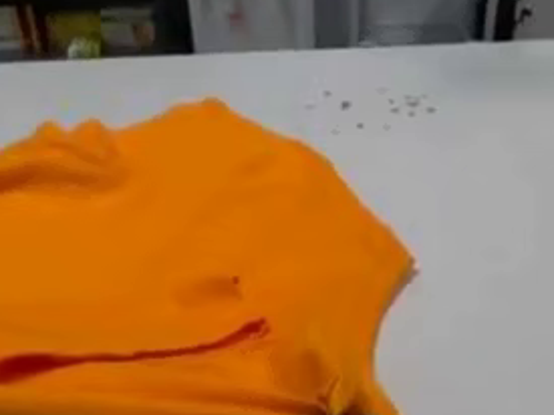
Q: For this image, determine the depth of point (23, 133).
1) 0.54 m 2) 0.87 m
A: 1
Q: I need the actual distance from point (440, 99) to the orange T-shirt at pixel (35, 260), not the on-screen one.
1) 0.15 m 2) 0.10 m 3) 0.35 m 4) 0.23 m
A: 3
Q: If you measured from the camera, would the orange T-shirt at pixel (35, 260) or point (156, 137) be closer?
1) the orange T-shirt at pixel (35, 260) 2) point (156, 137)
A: 1
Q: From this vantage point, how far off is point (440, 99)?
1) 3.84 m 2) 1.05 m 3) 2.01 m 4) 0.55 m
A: 4
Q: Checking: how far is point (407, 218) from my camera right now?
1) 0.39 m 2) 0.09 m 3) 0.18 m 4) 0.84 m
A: 1
